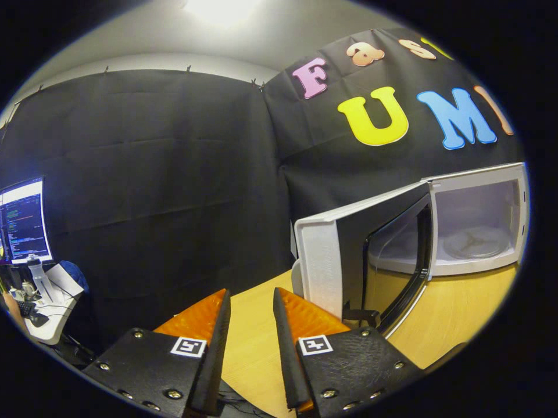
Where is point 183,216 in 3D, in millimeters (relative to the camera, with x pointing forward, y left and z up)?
(748, 408, -37)

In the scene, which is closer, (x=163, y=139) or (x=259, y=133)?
(x=163, y=139)

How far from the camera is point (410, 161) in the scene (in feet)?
2.02

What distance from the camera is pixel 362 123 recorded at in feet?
2.41

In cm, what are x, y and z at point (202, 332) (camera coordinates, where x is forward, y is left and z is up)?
(7.2, 3.7, -7.3)

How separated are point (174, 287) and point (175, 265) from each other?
12.5 cm

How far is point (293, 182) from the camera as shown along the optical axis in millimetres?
1066

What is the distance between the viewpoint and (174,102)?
28.93 inches

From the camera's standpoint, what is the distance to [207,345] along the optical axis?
0.06 m

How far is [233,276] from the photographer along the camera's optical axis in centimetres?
85.4

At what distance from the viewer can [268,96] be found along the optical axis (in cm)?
109.1

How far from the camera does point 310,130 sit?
3.082 feet

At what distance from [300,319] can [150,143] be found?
0.92 metres

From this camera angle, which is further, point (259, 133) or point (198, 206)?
point (259, 133)

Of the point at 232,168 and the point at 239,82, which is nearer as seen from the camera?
the point at 232,168

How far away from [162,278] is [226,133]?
87.3 centimetres

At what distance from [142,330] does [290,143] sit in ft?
3.66

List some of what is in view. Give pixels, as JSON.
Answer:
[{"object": "bottle", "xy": [39, 277]}, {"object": "desk", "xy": [54, 321]}, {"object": "wooden table", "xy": [450, 313]}, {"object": "white microwave", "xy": [477, 174]}, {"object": "glass turntable", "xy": [477, 242]}, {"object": "lit monitor", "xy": [17, 220]}]
